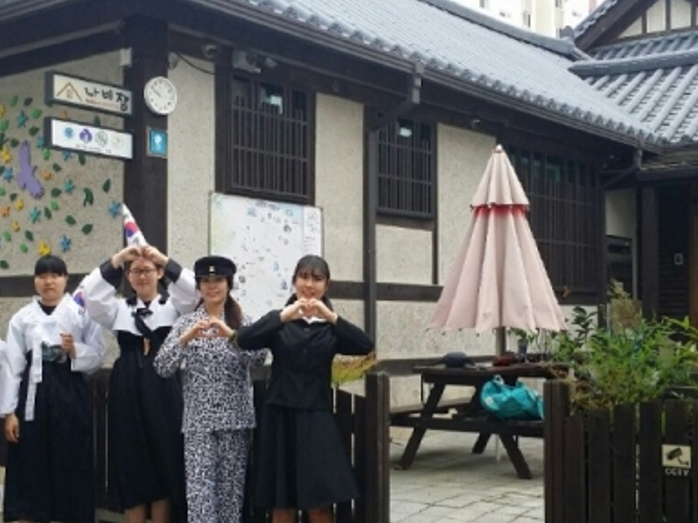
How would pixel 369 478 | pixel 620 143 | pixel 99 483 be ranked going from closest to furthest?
pixel 369 478 < pixel 99 483 < pixel 620 143

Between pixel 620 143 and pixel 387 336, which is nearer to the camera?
pixel 387 336

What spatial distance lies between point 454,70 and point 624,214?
532 centimetres

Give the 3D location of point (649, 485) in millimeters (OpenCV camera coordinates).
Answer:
(1266, 944, 4426)

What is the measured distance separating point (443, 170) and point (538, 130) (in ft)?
5.96

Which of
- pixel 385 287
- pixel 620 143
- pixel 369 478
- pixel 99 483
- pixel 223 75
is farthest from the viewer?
pixel 620 143

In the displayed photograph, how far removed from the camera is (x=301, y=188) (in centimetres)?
942

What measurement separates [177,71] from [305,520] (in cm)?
411

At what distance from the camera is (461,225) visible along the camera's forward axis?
11473 mm

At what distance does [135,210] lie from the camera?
312 inches

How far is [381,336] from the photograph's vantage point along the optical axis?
1030cm

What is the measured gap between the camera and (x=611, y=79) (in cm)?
1718

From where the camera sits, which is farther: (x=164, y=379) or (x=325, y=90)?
(x=325, y=90)

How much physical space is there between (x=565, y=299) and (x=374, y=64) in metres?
4.89

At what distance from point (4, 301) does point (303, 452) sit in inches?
189

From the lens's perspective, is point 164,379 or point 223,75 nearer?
point 164,379

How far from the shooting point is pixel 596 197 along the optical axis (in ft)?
45.0

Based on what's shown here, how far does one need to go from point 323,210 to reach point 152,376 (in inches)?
162

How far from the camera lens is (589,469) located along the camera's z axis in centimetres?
462

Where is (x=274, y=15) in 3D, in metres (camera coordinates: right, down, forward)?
(-0.56, -1.84, 7.93)

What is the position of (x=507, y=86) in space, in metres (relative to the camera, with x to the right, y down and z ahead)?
(1.60, -1.76, 10.69)

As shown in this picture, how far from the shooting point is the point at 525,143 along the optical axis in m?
12.3

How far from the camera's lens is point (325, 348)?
5.14 m
